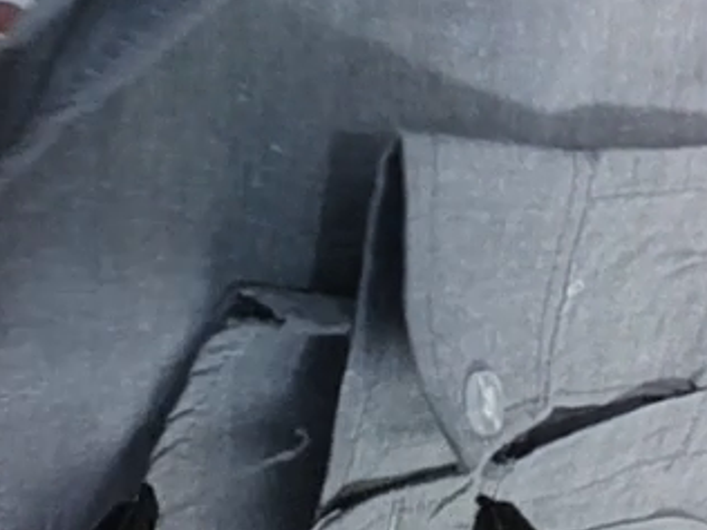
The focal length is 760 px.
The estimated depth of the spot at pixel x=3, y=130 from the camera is 0.112 meters.
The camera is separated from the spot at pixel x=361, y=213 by 0.142 meters.
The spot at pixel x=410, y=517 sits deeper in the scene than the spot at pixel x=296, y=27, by 0.023 meters.
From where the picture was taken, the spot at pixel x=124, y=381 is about 0.132 meters away.
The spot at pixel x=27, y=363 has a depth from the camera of 0.124 meters.
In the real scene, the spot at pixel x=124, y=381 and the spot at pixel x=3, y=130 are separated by 0.049 meters, point to point.
